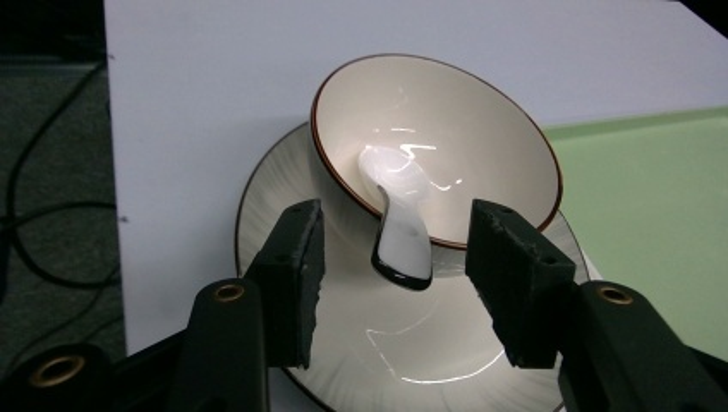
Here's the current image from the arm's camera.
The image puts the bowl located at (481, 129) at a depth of 20.0 cm.
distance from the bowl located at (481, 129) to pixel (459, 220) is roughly 5.0 cm
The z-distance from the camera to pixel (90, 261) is 79.9 cm.
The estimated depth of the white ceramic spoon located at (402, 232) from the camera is 11.0 cm.
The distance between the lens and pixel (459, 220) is 19.8 cm.
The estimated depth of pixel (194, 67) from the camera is 25.5 cm.
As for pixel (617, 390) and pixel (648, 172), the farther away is pixel (648, 172).
